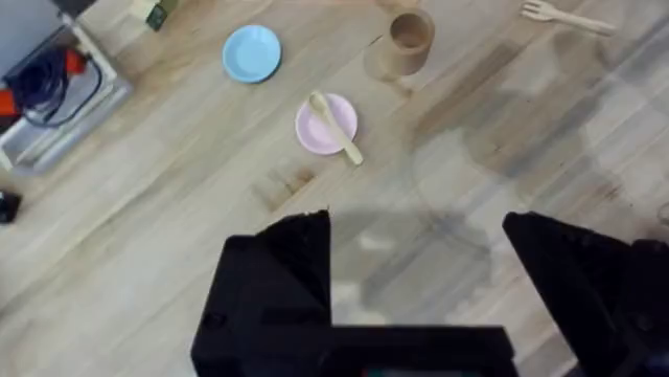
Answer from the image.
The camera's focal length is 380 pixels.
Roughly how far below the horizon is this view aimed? Approx. 81 deg.
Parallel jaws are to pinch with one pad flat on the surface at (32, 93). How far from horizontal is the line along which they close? Approx. 87 deg.
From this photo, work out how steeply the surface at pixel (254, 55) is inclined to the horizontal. Approx. 2 deg.
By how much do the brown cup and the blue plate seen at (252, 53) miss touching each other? Approx. 13 cm.
